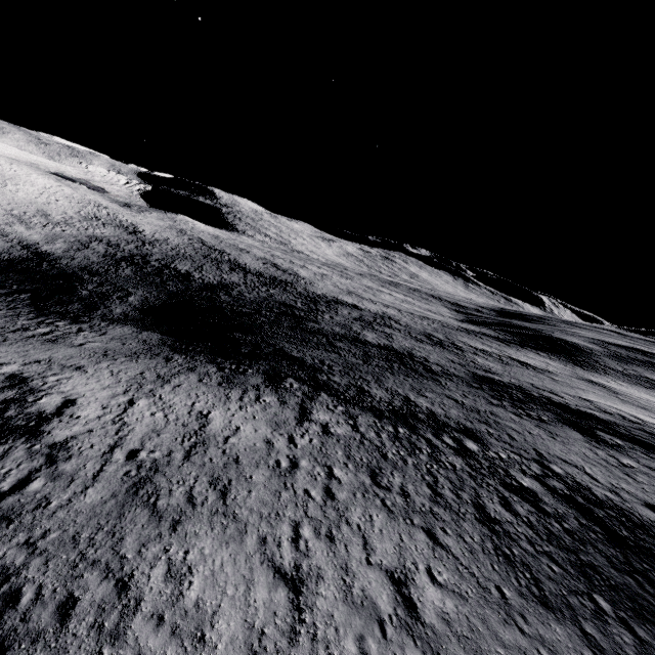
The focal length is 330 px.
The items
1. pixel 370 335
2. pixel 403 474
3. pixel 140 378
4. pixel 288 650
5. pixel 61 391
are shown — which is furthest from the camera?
pixel 370 335

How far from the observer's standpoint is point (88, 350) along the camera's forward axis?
26828 mm

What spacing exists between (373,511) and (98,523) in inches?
357

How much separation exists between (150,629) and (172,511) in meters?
3.69

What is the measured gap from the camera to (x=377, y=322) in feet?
187

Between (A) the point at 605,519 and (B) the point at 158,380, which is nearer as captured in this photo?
(A) the point at 605,519

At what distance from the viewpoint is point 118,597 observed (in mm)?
7715

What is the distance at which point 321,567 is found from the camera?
9.70m

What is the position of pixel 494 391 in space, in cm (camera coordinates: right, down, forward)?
(1610, 616, 3152)

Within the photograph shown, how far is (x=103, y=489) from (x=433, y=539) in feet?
37.9

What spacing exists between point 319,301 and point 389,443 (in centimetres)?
5083

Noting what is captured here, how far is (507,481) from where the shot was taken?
16484 millimetres

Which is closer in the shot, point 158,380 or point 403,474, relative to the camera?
point 403,474

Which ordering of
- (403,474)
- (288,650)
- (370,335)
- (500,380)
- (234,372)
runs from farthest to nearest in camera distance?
(370,335)
(500,380)
(234,372)
(403,474)
(288,650)

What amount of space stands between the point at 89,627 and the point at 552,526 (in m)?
16.0

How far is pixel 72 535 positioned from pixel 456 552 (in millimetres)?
11992

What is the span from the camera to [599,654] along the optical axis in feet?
28.9

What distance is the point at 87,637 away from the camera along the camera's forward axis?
22.4ft

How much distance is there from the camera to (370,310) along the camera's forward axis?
69750 millimetres

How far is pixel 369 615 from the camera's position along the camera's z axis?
8570 mm

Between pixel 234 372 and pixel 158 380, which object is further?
pixel 234 372

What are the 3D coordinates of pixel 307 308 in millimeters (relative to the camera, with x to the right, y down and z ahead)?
(-3546, -3364, 58188)

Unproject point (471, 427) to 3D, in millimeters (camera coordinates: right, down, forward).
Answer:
(9872, 6851, 22484)
